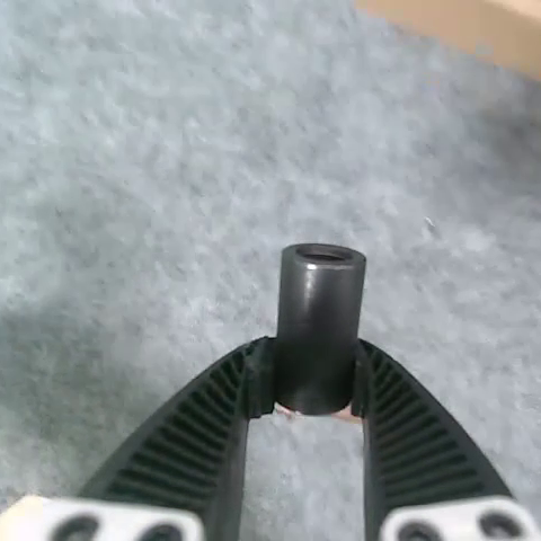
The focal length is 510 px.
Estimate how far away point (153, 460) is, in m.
0.086
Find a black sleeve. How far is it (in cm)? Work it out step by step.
Pixel: (321, 317)
Edges: (310, 415), (325, 243)
Apparent size = sqrt((325 - 310)^2 + (415 - 243)^2) = 173 px
Actual size ≈ 4.3 cm
Depth = focal length * actual size / apparent size = 510 * 4.3 / 173 = 12.7 cm
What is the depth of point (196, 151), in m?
0.231
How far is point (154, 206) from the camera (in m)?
0.238
